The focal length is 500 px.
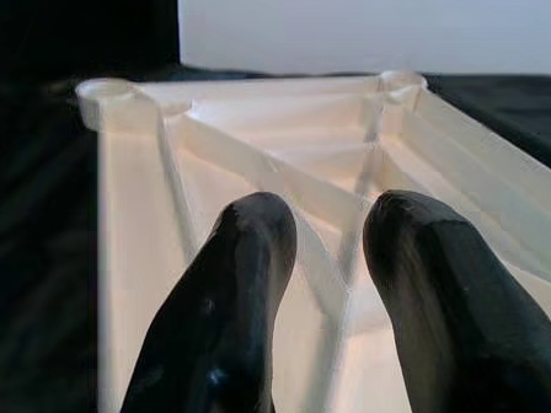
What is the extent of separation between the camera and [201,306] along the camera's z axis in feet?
0.216

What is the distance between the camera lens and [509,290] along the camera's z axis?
0.064 metres

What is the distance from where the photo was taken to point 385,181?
349 mm

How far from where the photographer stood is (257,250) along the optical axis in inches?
2.94

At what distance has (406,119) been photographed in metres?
0.435

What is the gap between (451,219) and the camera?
0.252ft

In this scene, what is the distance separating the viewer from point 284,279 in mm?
89

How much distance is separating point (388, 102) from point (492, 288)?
16.12 inches

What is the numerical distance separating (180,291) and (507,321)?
0.139 feet

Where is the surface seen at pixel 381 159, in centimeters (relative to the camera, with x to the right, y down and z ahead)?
(8.0, -3.5, 36.9)

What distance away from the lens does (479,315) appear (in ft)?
0.201

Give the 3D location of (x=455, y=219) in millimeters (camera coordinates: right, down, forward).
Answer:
(28, 2, 77)

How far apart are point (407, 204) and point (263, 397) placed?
0.135 ft

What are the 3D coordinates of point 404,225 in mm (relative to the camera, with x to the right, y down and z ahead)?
(21, 3, 82)

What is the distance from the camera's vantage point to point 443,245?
71mm

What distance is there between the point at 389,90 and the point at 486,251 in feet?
1.444

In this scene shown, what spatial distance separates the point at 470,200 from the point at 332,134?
121mm

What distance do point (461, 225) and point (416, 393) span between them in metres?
0.026
